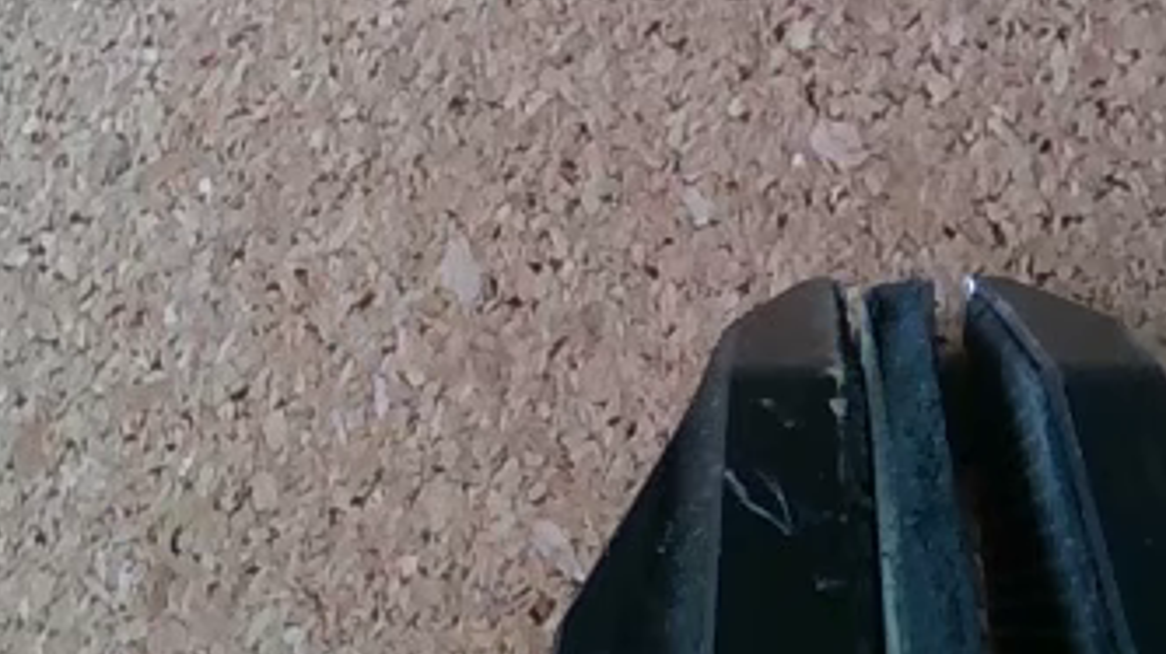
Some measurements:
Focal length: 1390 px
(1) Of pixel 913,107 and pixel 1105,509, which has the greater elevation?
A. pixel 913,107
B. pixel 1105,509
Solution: B.
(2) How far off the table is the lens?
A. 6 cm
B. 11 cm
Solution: B.
